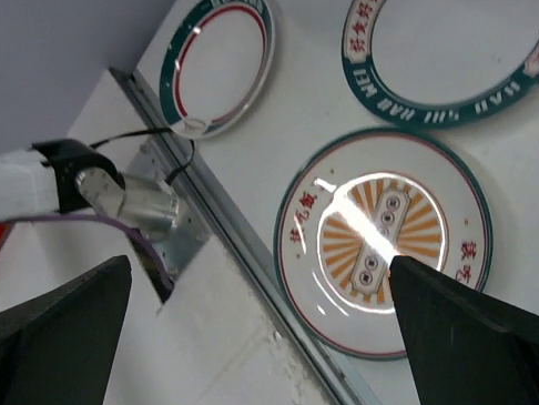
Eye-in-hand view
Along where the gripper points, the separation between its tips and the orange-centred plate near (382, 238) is 14.7 cm.
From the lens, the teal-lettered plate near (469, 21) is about 36.6 cm away.
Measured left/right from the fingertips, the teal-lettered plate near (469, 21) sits 17.9 cm to the right.
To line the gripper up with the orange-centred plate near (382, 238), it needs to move 10.7 cm to the right.
